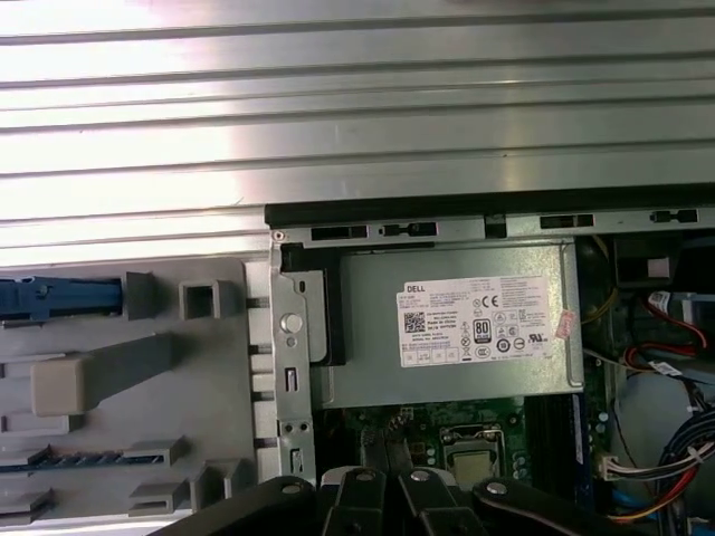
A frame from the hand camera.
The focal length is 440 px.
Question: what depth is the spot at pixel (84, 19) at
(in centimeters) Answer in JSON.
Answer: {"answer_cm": 38.0}

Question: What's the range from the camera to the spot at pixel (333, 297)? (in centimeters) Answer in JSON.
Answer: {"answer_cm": 21.1}

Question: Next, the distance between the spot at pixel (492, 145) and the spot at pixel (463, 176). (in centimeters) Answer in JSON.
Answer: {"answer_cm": 3.8}

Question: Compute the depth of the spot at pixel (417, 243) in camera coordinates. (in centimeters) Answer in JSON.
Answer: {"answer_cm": 21.6}

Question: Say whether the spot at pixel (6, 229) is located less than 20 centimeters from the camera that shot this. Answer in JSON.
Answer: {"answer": false}

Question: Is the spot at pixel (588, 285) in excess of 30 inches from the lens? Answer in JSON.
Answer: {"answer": false}

